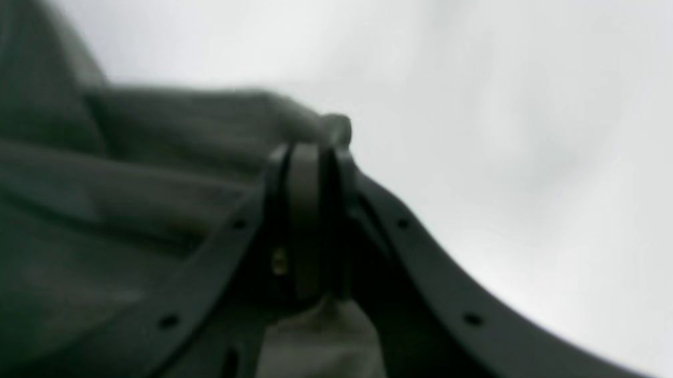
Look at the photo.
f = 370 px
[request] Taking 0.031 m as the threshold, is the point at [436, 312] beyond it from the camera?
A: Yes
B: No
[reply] A
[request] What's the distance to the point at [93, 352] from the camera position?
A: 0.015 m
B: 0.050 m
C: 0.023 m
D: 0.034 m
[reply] B
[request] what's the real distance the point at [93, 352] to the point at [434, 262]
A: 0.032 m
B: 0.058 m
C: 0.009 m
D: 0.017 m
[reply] B
